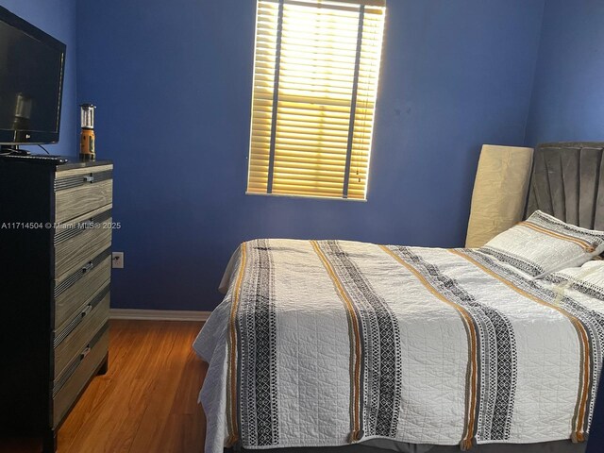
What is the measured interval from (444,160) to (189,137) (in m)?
1.76

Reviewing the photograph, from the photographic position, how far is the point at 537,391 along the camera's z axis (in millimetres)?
1787

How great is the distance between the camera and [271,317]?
69.4 inches

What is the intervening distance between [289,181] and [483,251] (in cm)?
134

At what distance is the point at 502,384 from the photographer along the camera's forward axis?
5.81 feet

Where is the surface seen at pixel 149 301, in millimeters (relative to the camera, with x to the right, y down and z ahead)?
(-1046, 515, 3508)

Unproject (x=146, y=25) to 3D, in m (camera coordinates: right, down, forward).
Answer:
(-0.97, -1.26, 3.21)

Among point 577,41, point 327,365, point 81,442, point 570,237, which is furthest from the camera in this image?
point 577,41

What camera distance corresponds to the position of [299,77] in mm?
3391

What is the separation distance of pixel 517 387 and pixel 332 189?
6.64 ft

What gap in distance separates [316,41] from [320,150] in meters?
0.71

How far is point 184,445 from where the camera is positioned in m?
2.10

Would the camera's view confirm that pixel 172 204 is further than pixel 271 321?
Yes

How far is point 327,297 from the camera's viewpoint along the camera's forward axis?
195 centimetres

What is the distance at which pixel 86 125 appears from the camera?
8.13ft

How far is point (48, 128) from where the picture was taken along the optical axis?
2227mm

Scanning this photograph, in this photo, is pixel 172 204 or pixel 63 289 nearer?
pixel 63 289

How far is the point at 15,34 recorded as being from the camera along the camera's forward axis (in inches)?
71.6

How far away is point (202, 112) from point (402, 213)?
5.03 feet

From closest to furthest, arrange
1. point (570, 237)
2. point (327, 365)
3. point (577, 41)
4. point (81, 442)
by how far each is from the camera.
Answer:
point (327, 365) → point (81, 442) → point (570, 237) → point (577, 41)

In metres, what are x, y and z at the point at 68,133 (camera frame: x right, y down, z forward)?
(-1.44, -0.57, 3.14)

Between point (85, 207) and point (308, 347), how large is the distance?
3.66 feet

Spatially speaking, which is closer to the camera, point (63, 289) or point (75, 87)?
point (63, 289)
